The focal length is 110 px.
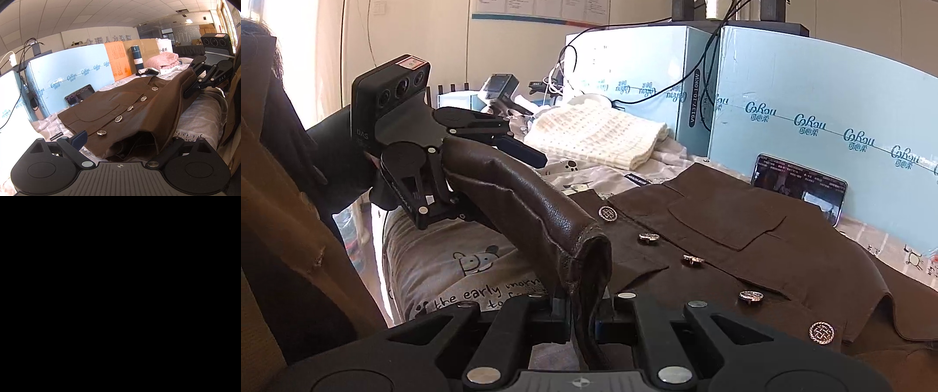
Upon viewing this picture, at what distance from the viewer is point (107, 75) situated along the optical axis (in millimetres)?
660

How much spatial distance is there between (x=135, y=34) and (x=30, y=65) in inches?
265.54

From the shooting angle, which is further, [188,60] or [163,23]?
[163,23]

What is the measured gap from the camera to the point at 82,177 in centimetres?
4.7

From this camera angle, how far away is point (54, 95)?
408 millimetres

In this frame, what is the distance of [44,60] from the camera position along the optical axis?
35.6 centimetres

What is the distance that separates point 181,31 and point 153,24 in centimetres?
174.8

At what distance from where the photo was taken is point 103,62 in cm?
62.8

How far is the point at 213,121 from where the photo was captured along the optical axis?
0.168m

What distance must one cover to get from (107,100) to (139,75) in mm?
436

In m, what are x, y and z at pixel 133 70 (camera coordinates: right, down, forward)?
(0.098, -0.260, 0.860)

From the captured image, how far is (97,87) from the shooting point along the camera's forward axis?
0.602m

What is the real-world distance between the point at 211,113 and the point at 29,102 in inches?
26.78

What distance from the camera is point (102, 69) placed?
0.626m

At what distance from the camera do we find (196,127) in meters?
0.172

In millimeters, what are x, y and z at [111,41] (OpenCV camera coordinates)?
(-449, -2963, 4755)

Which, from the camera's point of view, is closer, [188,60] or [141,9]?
[188,60]

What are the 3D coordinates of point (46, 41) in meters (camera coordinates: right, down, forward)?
(-2.711, -2.268, 2.937)

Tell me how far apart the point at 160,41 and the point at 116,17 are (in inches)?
152.25

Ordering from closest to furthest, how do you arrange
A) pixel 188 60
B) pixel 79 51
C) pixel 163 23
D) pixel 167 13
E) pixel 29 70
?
pixel 29 70
pixel 79 51
pixel 188 60
pixel 167 13
pixel 163 23

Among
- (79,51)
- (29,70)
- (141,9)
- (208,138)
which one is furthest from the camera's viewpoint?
(141,9)

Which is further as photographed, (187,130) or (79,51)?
(79,51)

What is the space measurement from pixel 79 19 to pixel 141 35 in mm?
4256
